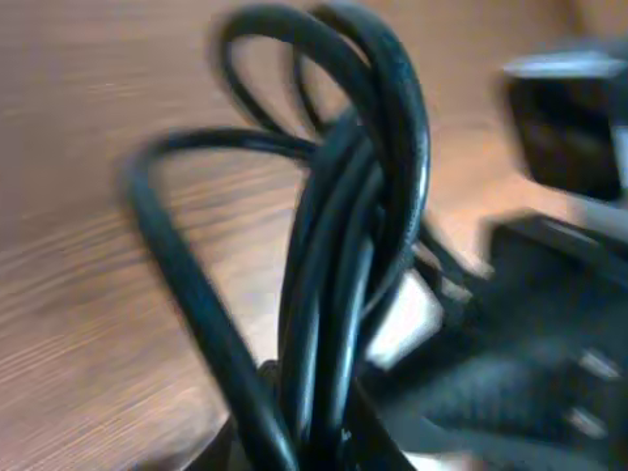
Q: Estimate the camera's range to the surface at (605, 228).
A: I'd say 5.7 inches.
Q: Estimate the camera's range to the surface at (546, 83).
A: I'd say 4.8 inches.
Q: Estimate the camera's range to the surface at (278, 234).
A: I'd say 12.1 inches.
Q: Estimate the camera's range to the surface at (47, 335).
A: I'd say 8.6 inches.
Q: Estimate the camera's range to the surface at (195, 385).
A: I'd say 10.2 inches.
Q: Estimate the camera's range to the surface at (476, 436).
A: I'd say 4.4 inches.
